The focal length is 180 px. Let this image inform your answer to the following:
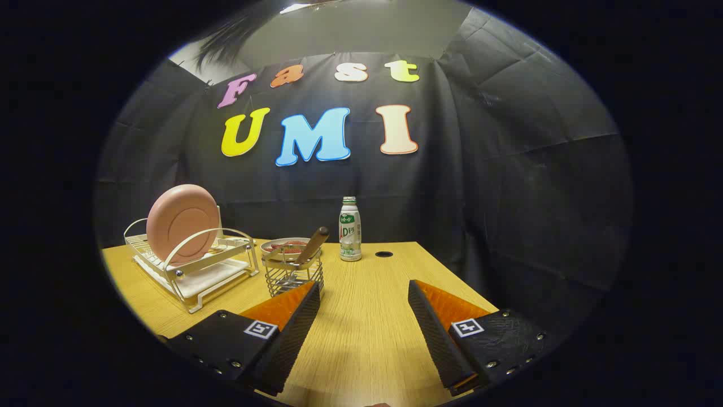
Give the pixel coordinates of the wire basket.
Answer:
(294, 277)

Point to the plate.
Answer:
(182, 223)

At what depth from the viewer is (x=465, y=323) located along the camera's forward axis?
66 mm

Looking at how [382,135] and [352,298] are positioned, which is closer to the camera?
[352,298]

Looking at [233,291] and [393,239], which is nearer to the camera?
[233,291]

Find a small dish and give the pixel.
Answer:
(268, 247)

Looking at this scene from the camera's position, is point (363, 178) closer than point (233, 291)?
No

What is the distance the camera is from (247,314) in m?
0.077

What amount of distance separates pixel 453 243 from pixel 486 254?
0.173m

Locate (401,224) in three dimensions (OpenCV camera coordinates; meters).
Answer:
(0.143, 0.066, 0.756)

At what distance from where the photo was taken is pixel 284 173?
75.1 centimetres

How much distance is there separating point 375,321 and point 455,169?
30.29 inches

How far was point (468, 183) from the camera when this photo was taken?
721 millimetres

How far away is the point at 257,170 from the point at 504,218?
107.1 centimetres

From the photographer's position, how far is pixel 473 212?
2.293 feet

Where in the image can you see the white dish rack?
(195, 268)

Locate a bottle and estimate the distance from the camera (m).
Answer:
[349, 229], 0.491 m

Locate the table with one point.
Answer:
[367, 339]

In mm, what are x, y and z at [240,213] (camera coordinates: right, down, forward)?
(-602, 17, 737)

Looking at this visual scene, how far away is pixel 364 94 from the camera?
75.0cm

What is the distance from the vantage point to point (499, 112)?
0.503m

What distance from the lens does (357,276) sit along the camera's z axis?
0.388 meters

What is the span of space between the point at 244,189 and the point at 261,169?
137mm
